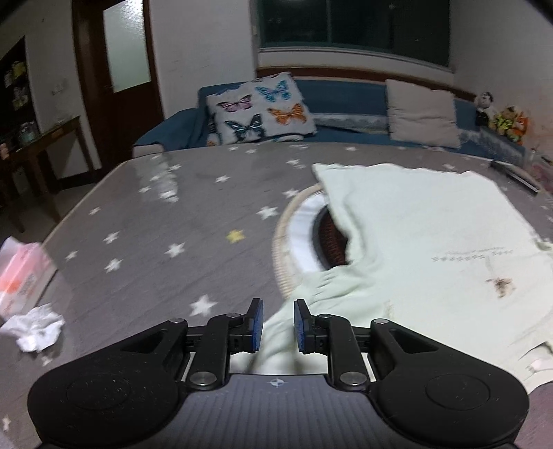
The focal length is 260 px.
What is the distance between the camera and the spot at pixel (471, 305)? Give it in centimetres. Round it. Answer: 21 cm
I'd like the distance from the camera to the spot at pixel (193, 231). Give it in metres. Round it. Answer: 0.32 m
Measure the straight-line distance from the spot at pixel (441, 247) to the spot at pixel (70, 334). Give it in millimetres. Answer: 453 mm
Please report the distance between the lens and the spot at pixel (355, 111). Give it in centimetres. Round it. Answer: 166 cm
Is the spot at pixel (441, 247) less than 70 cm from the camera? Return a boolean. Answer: True
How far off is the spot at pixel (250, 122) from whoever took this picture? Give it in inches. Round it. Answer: 56 in
